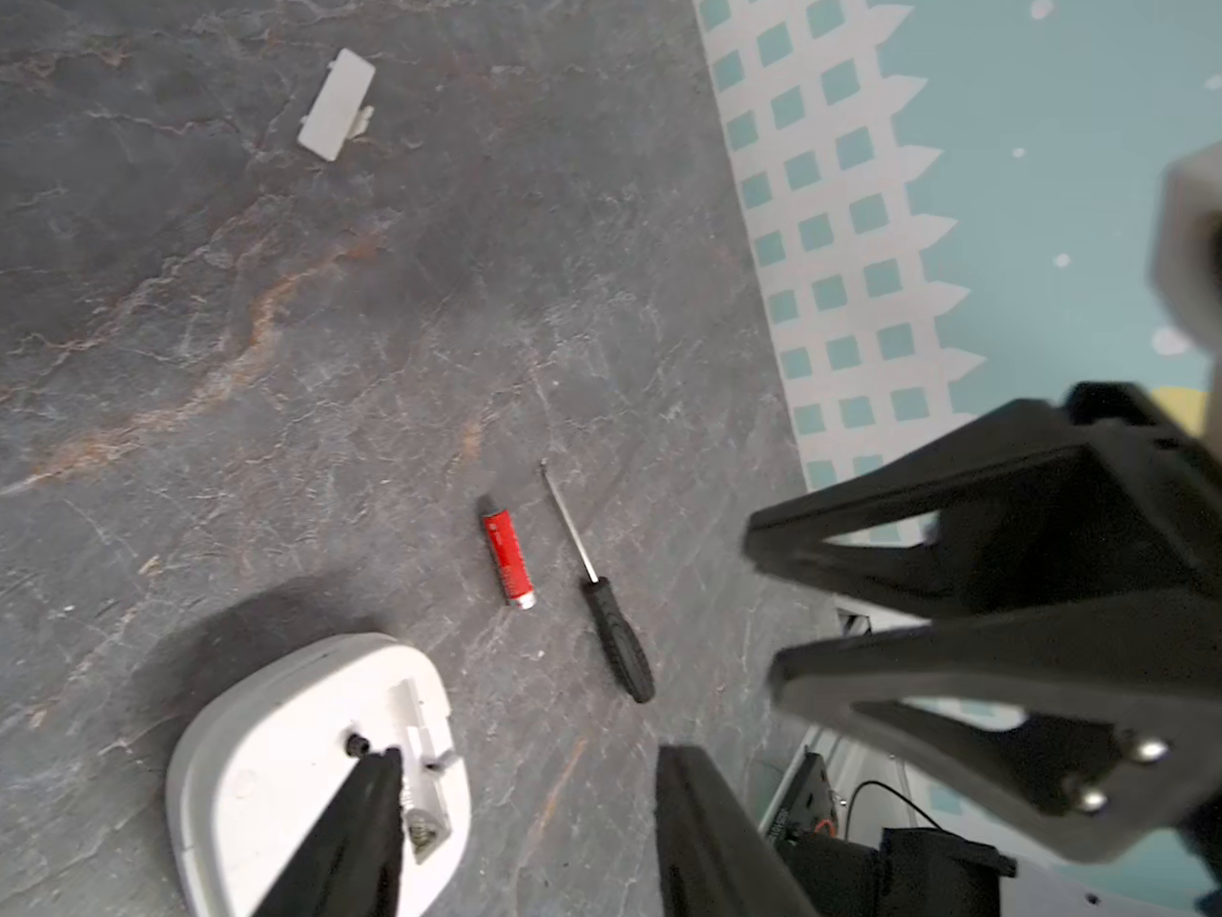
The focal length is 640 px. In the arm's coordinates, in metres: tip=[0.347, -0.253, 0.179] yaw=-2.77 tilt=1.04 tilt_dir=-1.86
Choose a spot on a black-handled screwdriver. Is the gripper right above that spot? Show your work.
Black-handled screwdriver: at (622, 646)
Spot straight below the gripper: (151, 705)
Offset right in the picture ≈ 0.240 m
Offset up in the picture ≈ 0.012 m
Picture right, in the arm's axes = (cos(yaw), sin(yaw)) = (cos(-2.77), sin(-2.77)) = (-0.932, -0.363)
Picture up, in the arm's axes = (-sin(yaw), cos(yaw)) = (0.363, -0.932)
Move = offset right × picture right + offset up × picture up = 0.240 × (-0.932, -0.363) + 0.012 × (0.363, -0.932) = (-0.219, -0.098) m
New position = tip + move = (0.347, -0.253) + (-0.219, -0.098) = (0.128, -0.351) m
Length of the move = √((-0.219)² + (-0.098)²) = 0.240 m
Lined up (within 0.02 m)? 0.240 ≥ 0.02, so no
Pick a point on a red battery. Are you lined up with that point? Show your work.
Red battery: at (502, 534)
Spot straight below the gripper: (151, 705)
Offset right in the picture ≈ 0.145 m
Offset up in the picture ≈ 0.063 m
Picture right, in the arm's axes = (cos(yaw), sin(yaw)) = (cos(-2.77), sin(-2.77)) = (-0.932, -0.363)
Picture up, in the arm's axes = (-sin(yaw), cos(yaw)) = (0.363, -0.932)
Move = offset right × picture right + offset up × picture up = 0.145 × (-0.932, -0.363) + 0.063 × (0.363, -0.932) = (-0.112, -0.111) m
New position = tip + move = (0.347, -0.253) + (-0.112, -0.111) = (0.235, -0.364) m
Length of the move = √((-0.112)² + (-0.111)²) = 0.158 m
Lined up (within 0.02 m)? 0.158 ≥ 0.02, so no
